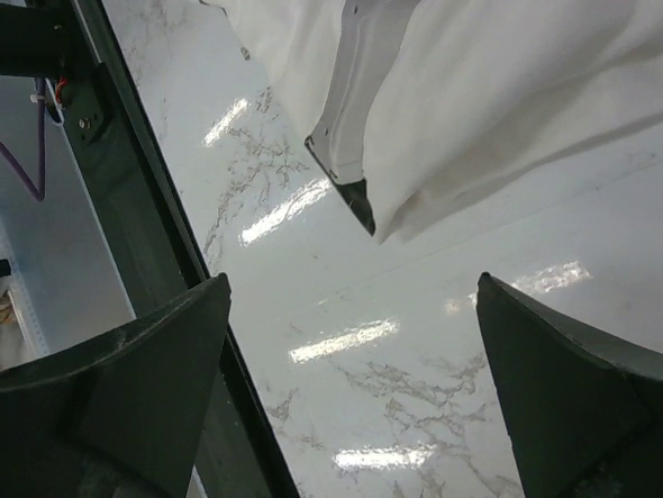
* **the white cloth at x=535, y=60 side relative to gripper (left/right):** right
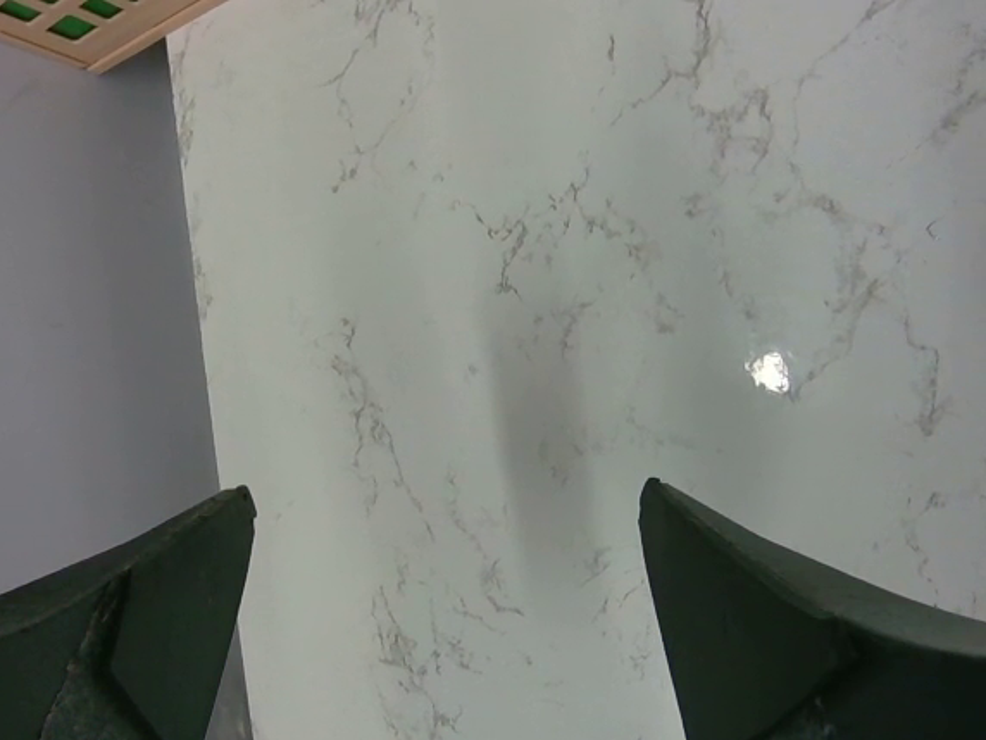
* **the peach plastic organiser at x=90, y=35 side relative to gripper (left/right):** left
